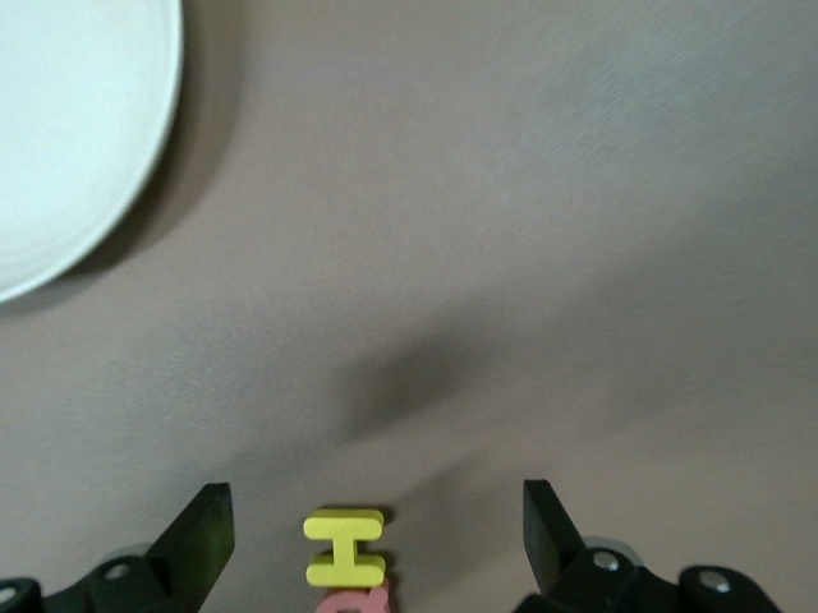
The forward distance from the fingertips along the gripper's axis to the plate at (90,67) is 0.038 m.
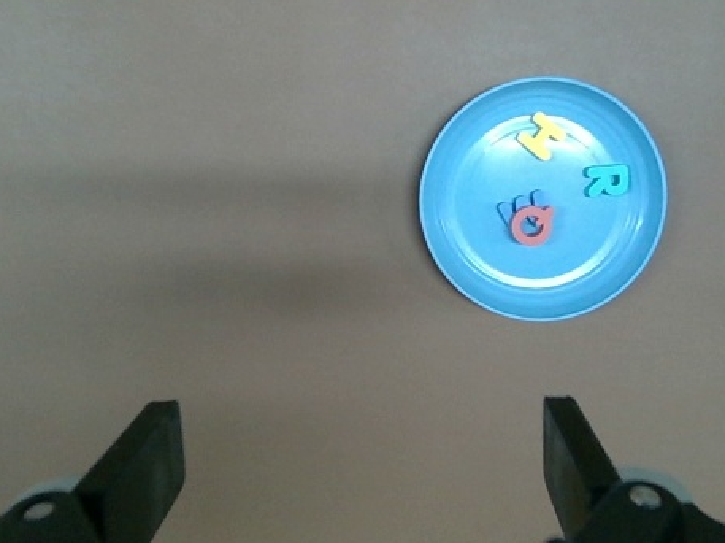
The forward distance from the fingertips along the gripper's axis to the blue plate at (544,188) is 0.350 m.
